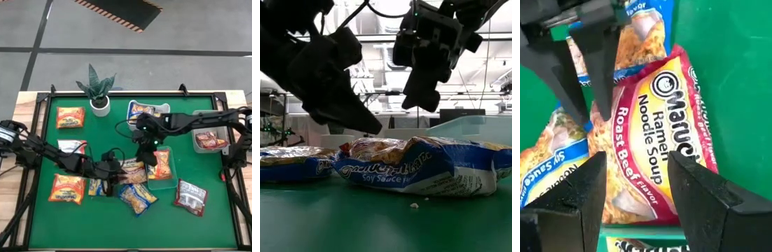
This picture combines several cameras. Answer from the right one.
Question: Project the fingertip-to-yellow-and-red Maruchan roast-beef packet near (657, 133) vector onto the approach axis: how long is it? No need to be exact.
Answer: 7 cm

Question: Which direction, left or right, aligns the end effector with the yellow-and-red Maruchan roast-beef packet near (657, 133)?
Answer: right

